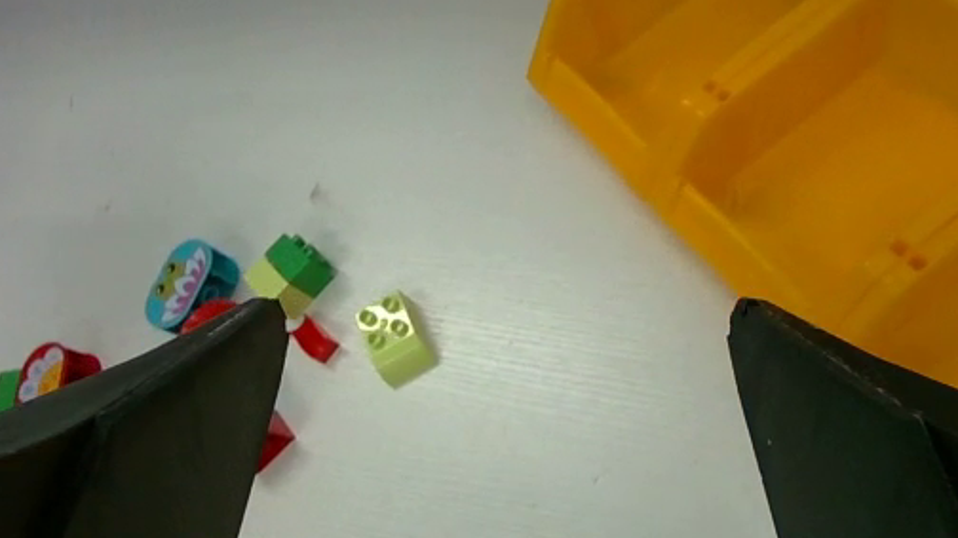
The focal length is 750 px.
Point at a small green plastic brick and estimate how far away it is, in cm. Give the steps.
Pixel: (402, 356)
Edges: (379, 302), (413, 379)
Size in the image = √((413 − 379)² + (379 − 302)²) = 84 px
Actual size ≈ 5.0 cm
Depth = focal length × actual size / size in the image = 750 × 5.0 / 84 = 44.6 cm
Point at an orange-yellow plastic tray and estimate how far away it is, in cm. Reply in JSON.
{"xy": [858, 137], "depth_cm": 42.3}
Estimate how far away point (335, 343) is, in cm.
46.6
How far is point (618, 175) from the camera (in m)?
0.462
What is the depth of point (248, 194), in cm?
54.7
